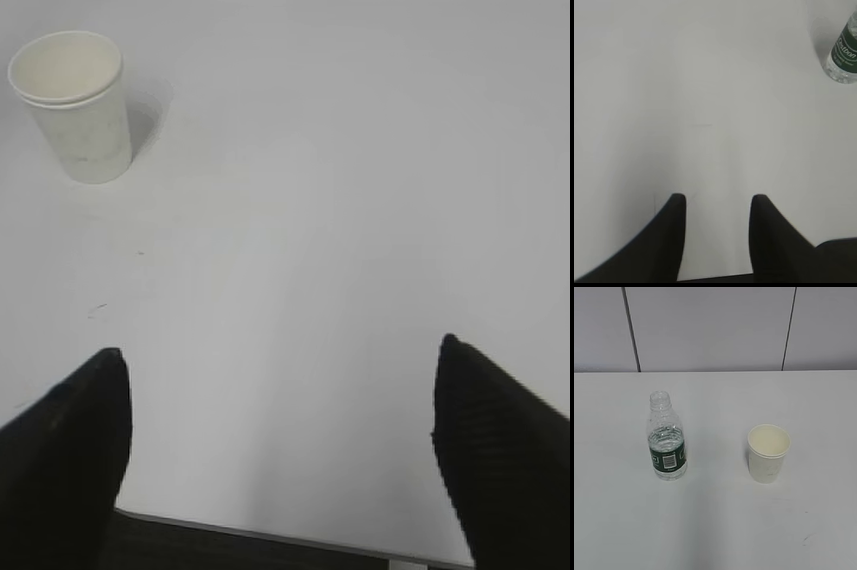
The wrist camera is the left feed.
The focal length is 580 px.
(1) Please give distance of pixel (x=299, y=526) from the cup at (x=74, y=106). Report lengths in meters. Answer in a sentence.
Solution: The estimated distance from the cup at (x=74, y=106) to pixel (x=299, y=526) is 0.285 meters.
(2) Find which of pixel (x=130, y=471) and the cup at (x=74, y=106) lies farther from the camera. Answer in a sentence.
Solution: Of pixel (x=130, y=471) and the cup at (x=74, y=106), the one farther from the camera is the cup at (x=74, y=106).
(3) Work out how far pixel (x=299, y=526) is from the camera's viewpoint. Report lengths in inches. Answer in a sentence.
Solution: The estimated depth of pixel (x=299, y=526) from the camera is 12.2 inches.
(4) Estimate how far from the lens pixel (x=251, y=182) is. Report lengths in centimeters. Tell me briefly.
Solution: Along the camera's viewing axis, pixel (x=251, y=182) is 44.1 centimeters out.
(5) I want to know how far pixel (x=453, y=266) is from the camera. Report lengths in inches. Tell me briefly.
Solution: The depth of pixel (x=453, y=266) is 15.9 inches.
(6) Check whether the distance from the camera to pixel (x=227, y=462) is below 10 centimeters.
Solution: no
